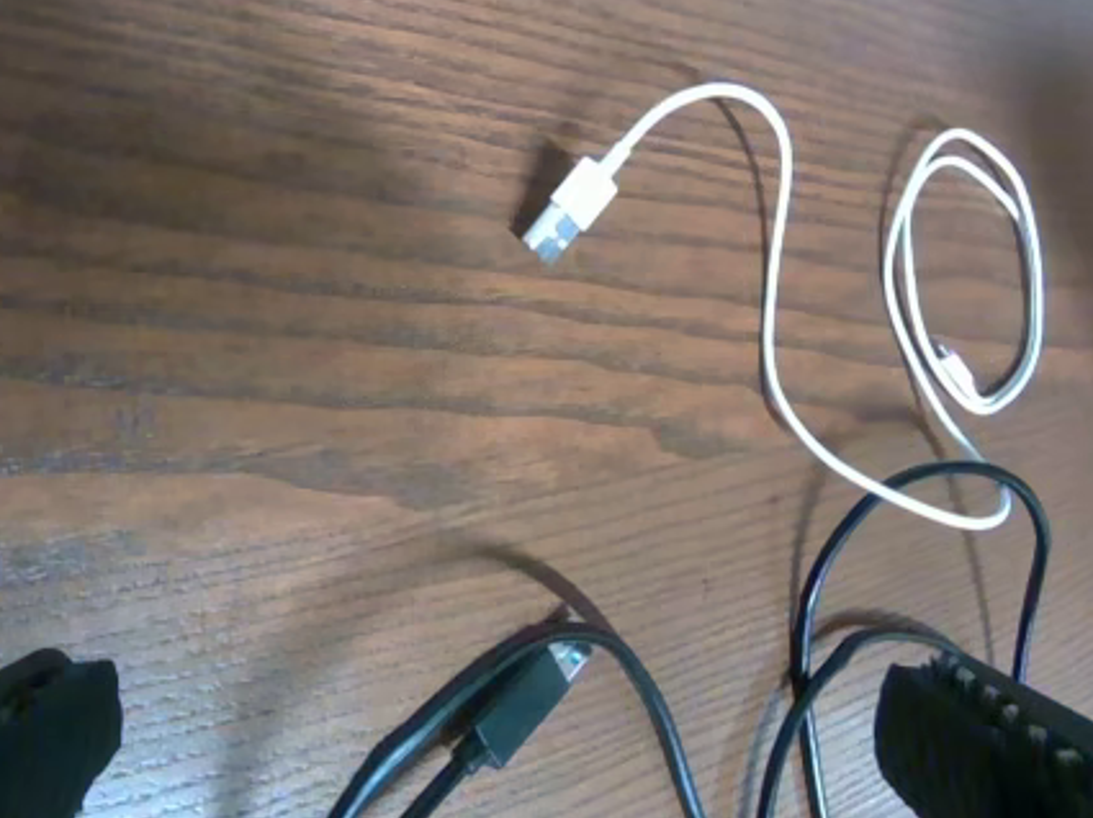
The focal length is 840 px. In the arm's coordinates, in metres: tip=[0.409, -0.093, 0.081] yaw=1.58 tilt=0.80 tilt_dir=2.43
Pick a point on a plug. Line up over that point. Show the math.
Plug: at (585, 191)
Going straight down, the gripper lands at: (247, 613)
Error right in the image ≈ 0.076 m
Error up in the image ≈ 0.101 m
Image right, in the arm's axes = (cos(yaw), sin(yaw)) = (cos(1.58), sin(1.58)) = (-0.009, 1.000)
Image up, in the arm's axes = (-sin(yaw), cos(yaw)) = (-1.000, -0.009)
Move = error right × image right + error up × image up = 0.076 × (-0.009, 1.000) + 0.101 × (-1.000, -0.009) = (-0.102, 0.075) m
Target = tip + move = (0.409, -0.093) + (-0.102, 0.075) = (0.307, -0.018) m
Distance to move = √((-0.102)² + 0.075²) = 0.127 m
Lined up before moving (within 0.02 m)? 0.127 ≥ 0.02, so no
